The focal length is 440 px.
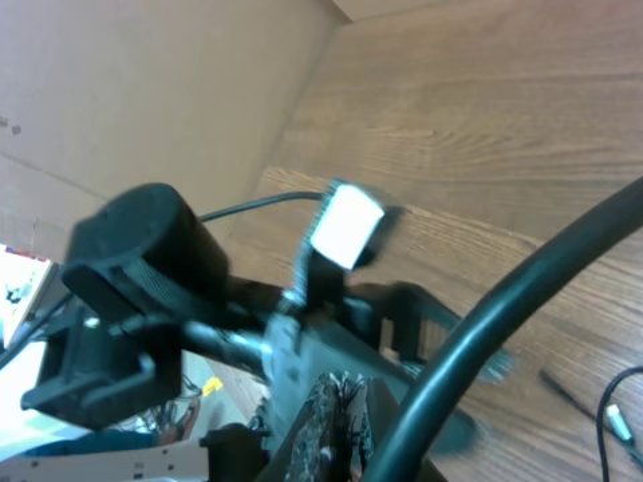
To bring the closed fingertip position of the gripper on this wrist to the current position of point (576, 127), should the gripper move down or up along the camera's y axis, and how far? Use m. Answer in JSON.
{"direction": "up", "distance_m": 0.165}

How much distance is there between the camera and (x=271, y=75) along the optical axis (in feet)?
3.28

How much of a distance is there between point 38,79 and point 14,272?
12.963 feet

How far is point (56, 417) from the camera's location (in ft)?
0.92

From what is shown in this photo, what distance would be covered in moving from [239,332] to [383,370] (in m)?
0.11

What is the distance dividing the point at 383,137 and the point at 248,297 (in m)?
0.55

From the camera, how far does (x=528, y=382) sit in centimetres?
41.6

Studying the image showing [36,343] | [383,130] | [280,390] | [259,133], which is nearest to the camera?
[280,390]

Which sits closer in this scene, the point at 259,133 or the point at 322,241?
the point at 322,241

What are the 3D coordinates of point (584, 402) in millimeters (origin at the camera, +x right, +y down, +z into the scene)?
(238, 146, 372)

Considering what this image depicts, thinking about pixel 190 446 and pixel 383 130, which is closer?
pixel 190 446

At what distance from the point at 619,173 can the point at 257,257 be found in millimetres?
661

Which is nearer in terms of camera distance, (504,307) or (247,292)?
(504,307)

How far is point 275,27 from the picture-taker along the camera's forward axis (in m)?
0.97

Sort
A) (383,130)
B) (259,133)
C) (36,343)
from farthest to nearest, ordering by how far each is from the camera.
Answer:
(259,133)
(383,130)
(36,343)

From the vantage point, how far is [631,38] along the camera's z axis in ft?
1.52

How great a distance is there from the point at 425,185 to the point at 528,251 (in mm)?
200

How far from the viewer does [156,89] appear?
0.88 metres

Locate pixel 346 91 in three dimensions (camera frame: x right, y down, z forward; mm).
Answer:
(53, -310, 899)

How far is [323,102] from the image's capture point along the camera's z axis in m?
0.95

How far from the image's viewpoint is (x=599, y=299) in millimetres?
393

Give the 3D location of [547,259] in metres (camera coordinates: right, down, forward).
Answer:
(0.033, 0.003, 0.060)

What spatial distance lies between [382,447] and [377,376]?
0.12 metres

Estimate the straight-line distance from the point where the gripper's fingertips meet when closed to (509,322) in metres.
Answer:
0.04

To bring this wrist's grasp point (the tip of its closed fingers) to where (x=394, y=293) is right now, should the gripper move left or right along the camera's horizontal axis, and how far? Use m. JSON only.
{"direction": "right", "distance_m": 0.040}

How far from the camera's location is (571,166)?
0.46m

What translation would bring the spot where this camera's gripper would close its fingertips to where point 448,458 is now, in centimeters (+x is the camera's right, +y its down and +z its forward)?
(12.7, 19.8, 35.9)
